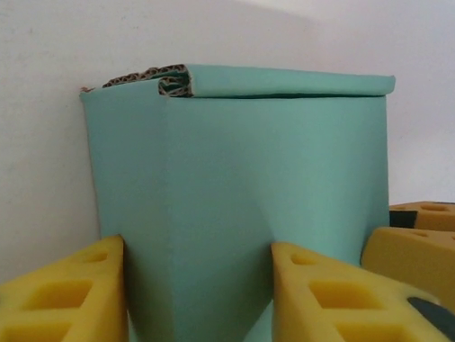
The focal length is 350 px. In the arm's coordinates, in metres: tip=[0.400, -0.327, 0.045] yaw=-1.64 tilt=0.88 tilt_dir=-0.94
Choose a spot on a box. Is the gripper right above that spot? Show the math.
Box: pixel (221, 163)
Where the gripper would land: (206, 258)
Offset right in the image ≈ -0.009 m (measured in the arm's xy plane; from this camera angle, the point appears right of the landing spot)
Offset up in the image ≈ 0.025 m
Image right, in the arm's axes = (cos(yaw), sin(yaw)) = (cos(-1.64), sin(-1.64)) = (-0.069, -0.998)
Image up, in the arm's axes = (-sin(yaw), cos(yaw)) = (0.998, -0.069)
Move = offset right × image right + offset up × image up = -0.009 × (-0.069, -0.998) + 0.025 × (0.998, -0.069) = (0.026, 0.007) m
Goal = tip + move = (0.400, -0.327) + (0.026, 0.007) = (0.426, -0.320) m
Length of the move = √(0.026² + 0.007²) = 0.027 m
Lined up (within 0.02 m)? 0.027 ≥ 0.02, so no
